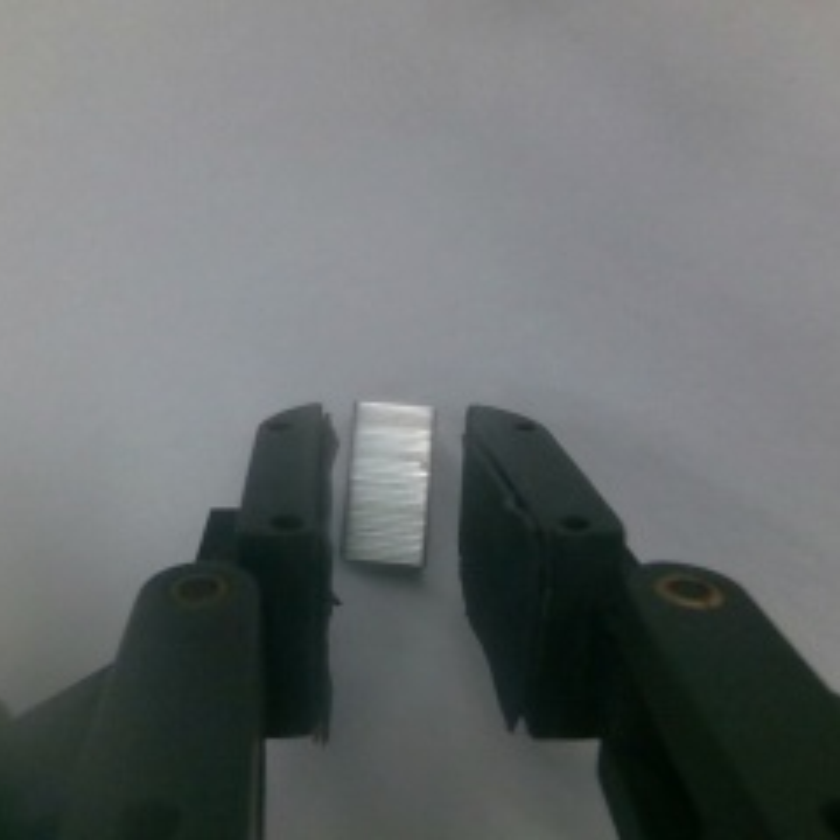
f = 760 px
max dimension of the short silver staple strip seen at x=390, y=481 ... 0.026 m
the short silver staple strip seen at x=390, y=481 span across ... 0.013 m
